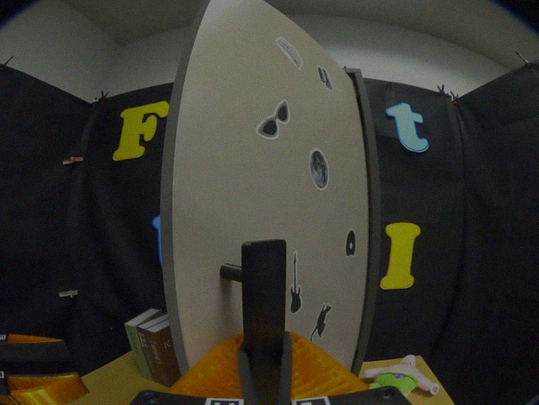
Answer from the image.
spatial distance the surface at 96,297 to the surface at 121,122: 33.7 inches.
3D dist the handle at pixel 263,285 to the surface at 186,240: 1.9 inches.
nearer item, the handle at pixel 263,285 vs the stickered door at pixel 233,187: The handle.
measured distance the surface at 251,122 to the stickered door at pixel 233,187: 2.3 inches.
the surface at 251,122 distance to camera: 6.6 inches.
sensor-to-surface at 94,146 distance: 33.8 inches.
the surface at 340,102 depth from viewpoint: 12.6 inches.
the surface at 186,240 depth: 4.6 inches.
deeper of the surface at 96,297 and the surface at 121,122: The surface at 121,122.
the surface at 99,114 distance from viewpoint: 34.6 inches.
